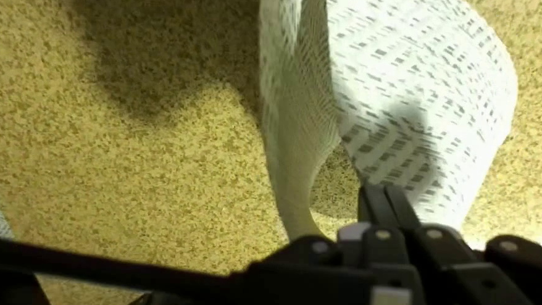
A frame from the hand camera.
the spot at pixel x=539, y=117 depth value - 0.475 meters
the spot at pixel x=504, y=291 ↔ the spot at pixel x=539, y=117 distance - 0.459 meters
the spot at pixel x=126, y=84 to the spot at pixel x=514, y=143 straight line - 0.440 meters
depth at the spot at pixel x=504, y=291 - 0.091 meters
the spot at pixel x=516, y=24 depth - 0.433 meters
depth to the spot at pixel x=126, y=84 - 0.521 meters
extra camera distance the spot at pixel x=514, y=143 compared to the spot at pixel x=392, y=222 - 0.355 meters
the spot at pixel x=102, y=44 z-depth - 0.501 meters
